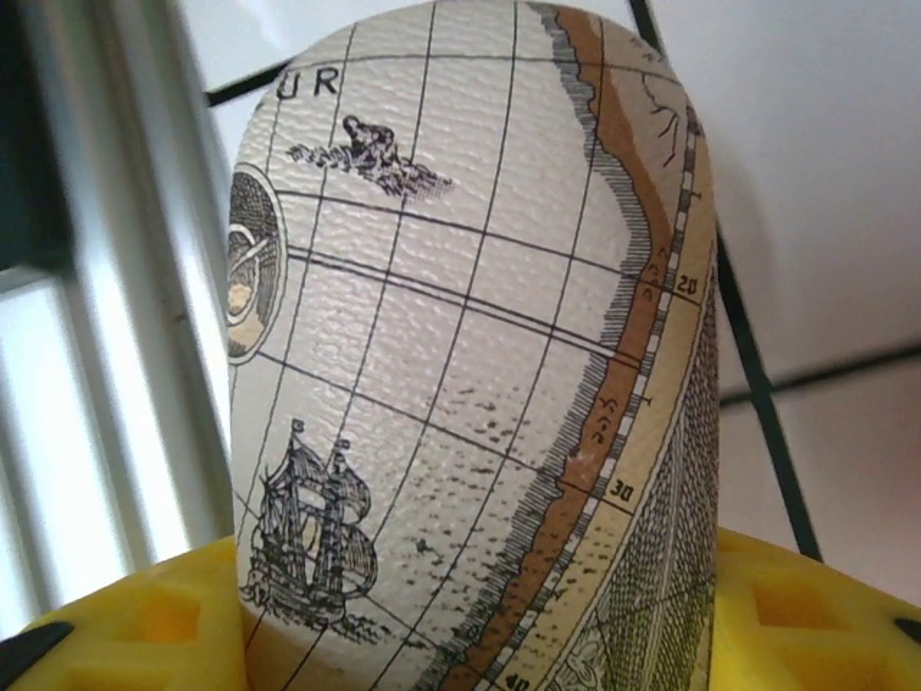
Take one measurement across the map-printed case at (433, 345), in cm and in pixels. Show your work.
Real span ≈ 5.9 cm
Edges: (228, 345), (715, 345)
Span in the image = 715 - 228 = 487 px
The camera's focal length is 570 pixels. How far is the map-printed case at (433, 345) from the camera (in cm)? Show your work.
Depth = focal length × real span / span in the image = 570 × 5.9 / 487 = 6.9 cm
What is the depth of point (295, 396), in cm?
6.7
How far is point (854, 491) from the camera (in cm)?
11.3
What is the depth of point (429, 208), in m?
0.065
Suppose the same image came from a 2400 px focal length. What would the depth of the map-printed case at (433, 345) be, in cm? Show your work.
Depth = focal length × real span / span in the image = 2400 × 5.9 / 487 = 29.1 cm
